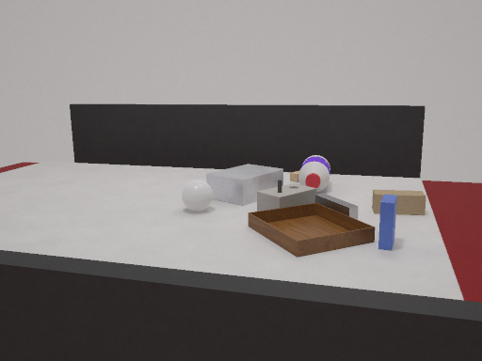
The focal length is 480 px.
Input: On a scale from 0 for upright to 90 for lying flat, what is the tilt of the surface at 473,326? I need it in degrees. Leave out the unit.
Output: 0
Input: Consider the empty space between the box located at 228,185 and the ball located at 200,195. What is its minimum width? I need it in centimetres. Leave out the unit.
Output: 4.7
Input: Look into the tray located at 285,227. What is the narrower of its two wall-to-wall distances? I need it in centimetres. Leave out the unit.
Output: 12.7
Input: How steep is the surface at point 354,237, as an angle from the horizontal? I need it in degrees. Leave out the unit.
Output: 90
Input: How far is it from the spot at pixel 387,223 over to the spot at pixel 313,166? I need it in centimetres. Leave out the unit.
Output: 33.0
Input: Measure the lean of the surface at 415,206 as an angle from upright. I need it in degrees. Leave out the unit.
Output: 0
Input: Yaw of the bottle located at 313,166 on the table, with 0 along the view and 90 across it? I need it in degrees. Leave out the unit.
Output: 12
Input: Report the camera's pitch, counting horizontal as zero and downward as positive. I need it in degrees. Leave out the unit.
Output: 12
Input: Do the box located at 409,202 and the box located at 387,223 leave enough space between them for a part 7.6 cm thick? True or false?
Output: True
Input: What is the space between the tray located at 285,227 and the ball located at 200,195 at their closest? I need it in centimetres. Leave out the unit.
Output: 10.3
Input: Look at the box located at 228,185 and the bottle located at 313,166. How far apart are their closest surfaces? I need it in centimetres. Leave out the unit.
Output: 3.2
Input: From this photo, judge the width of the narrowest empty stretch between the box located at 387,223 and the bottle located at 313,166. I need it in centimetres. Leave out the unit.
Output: 25.4
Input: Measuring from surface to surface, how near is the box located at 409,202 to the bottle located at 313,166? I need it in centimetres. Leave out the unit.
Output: 11.5
